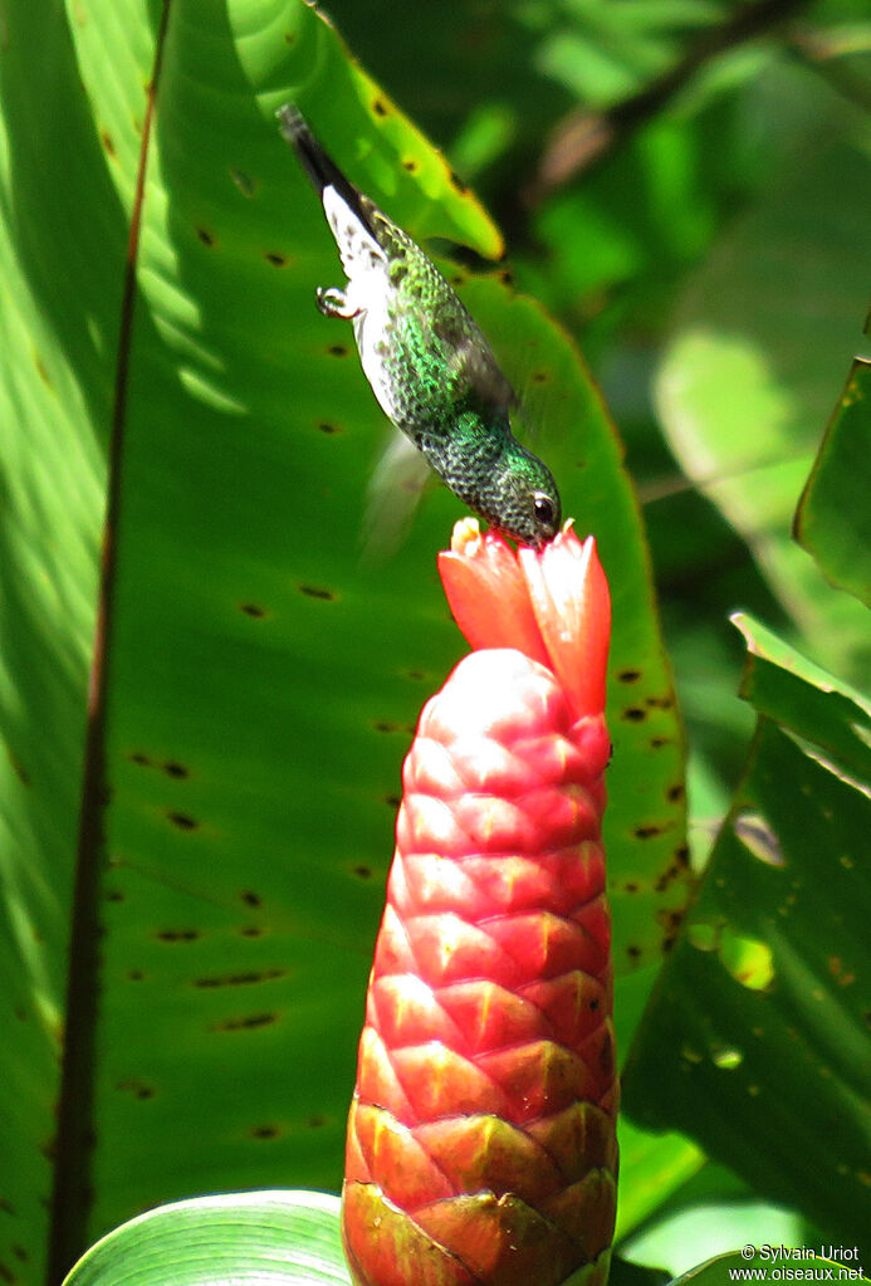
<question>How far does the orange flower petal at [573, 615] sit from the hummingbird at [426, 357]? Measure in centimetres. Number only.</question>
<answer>5.2</answer>
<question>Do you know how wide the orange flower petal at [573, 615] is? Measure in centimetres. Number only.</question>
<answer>1.1</answer>
